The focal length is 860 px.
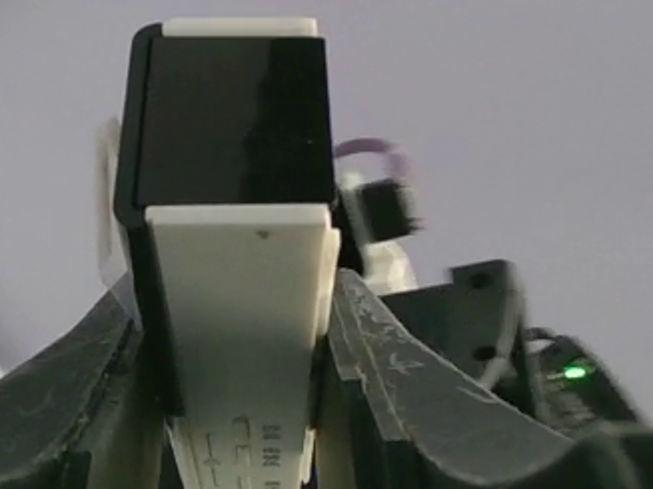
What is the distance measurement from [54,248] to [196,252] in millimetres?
856

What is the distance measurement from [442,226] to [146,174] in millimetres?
773

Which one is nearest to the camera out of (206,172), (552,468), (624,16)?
(552,468)

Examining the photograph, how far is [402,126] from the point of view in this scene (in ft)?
2.806

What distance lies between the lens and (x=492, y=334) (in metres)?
0.260

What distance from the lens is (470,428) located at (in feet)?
0.260

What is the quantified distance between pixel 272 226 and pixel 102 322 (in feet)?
0.112

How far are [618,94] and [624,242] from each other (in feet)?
0.460

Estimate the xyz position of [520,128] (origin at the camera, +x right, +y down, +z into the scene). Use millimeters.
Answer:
(186, -113, 840)

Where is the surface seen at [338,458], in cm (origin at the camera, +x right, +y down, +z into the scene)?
(0.1, 2.4, 9.8)

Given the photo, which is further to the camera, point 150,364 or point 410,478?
point 150,364

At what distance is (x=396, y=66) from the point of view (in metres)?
0.856

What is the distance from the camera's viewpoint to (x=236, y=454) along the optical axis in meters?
0.135

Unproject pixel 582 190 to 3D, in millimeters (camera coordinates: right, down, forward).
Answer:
(241, -53, 834)

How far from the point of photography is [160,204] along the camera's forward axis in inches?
3.41

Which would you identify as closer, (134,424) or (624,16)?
(134,424)

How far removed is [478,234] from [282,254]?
2.522 ft

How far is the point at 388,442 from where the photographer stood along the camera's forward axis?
0.075 meters

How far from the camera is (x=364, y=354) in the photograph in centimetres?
10.1

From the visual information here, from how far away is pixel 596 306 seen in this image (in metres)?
0.832

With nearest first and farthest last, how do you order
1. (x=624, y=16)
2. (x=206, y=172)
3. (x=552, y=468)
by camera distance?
(x=552, y=468), (x=206, y=172), (x=624, y=16)

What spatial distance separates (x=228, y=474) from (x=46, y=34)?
858mm

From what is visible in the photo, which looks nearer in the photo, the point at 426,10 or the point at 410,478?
the point at 410,478
